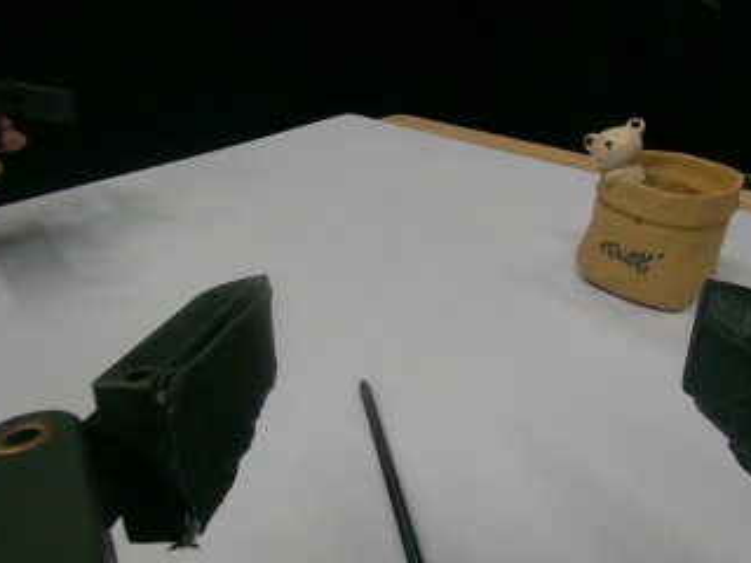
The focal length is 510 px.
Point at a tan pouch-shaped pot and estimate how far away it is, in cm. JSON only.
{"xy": [651, 242], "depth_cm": 28.9}
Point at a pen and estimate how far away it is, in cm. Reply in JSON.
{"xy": [407, 533], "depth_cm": 19.7}
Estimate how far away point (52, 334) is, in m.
0.323
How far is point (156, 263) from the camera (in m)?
0.395
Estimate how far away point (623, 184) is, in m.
0.290
